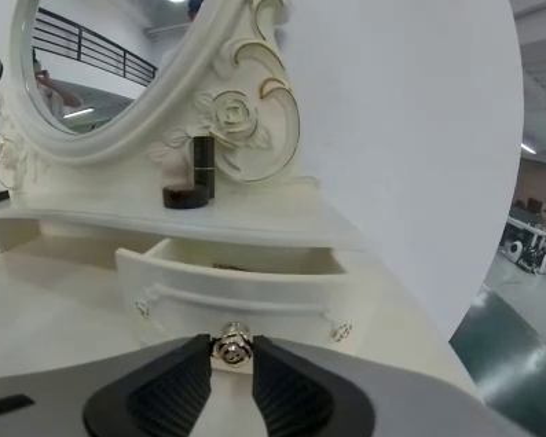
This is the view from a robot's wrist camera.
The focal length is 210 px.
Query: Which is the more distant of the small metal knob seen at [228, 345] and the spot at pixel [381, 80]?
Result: spot at pixel [381, 80]
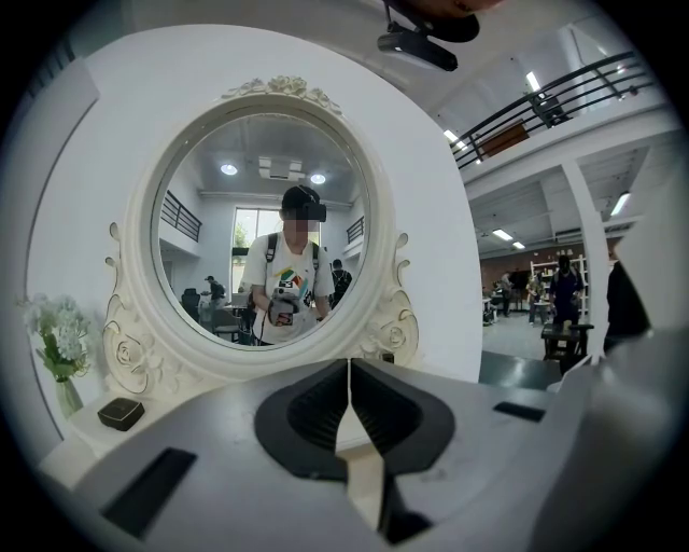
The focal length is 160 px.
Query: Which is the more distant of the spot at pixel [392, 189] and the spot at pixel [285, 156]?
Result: spot at pixel [392, 189]
